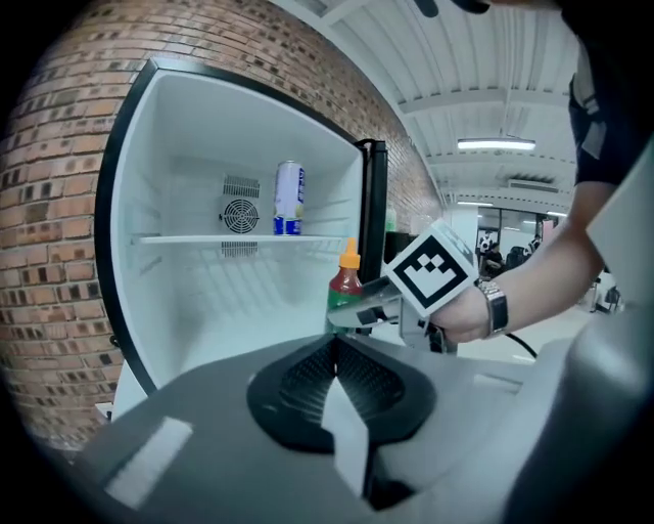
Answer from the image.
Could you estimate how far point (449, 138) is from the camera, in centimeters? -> 192 centimeters
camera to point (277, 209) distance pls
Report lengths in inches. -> 10 inches
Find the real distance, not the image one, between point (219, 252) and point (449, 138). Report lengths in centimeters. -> 358 centimeters
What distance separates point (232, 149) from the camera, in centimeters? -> 25 centimeters
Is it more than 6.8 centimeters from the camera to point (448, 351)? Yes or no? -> yes
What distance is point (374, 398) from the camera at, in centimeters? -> 7 centimeters
